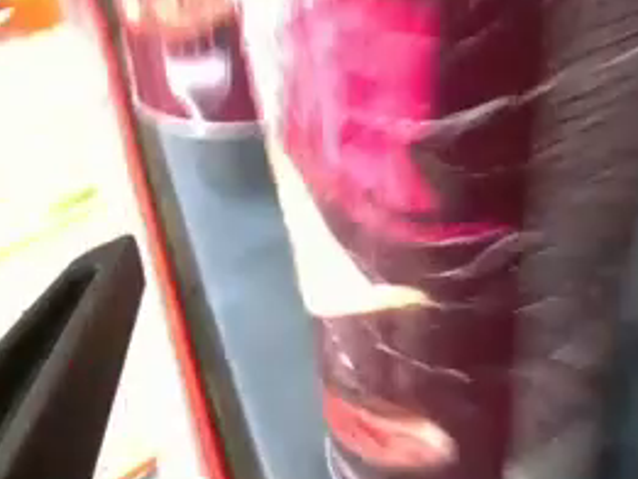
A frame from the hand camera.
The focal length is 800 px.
The estimated depth of point column 316, row 206 from the camera is 13 centimeters.
Of point column 279, row 472 and point column 612, row 135, the camera is farther from point column 279, row 472.
Looking through the camera, point column 365, row 133 is about 11 centimeters away.
A string stretched from point column 363, row 370 to point column 306, row 67 would measure 6 centimeters.
From the lens, point column 363, row 370 is about 15 centimeters away.
Between point column 50, row 460 and point column 306, row 67, the nearer to the camera turns out to be point column 50, row 460.
